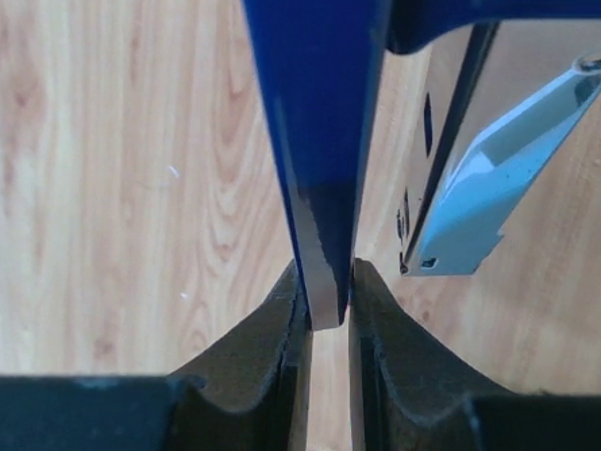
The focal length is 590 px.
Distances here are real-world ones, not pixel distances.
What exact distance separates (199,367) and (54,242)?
0.323 m

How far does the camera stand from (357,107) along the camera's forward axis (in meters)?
0.066

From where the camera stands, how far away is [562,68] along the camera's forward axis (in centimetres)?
7.2

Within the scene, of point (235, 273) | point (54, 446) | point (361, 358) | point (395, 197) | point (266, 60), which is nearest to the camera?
point (54, 446)

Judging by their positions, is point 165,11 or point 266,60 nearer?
point 266,60

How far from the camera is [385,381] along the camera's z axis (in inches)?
2.93

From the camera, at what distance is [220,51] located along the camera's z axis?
0.246 metres

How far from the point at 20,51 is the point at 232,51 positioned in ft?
0.568

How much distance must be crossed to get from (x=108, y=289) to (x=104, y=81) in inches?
4.74

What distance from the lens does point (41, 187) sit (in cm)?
36.9

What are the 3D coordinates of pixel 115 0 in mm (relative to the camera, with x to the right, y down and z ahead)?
(-88, -108, 280)

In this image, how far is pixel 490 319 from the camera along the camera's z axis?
0.198 m

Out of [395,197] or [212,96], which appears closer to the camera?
[395,197]

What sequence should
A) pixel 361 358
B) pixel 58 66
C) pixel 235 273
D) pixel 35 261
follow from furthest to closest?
1. pixel 35 261
2. pixel 58 66
3. pixel 235 273
4. pixel 361 358

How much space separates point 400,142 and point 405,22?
146mm

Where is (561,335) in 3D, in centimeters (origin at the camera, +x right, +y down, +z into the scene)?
(8.4, 3.5, 18.3)

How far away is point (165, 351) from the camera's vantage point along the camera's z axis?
0.326 meters

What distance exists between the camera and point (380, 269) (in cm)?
22.2

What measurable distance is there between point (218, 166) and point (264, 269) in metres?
0.050

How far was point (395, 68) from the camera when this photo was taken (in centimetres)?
19.8

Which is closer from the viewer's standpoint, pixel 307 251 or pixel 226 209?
pixel 307 251

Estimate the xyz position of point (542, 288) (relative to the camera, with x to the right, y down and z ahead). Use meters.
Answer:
(0.077, 0.020, 0.183)

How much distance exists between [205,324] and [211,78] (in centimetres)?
12.2
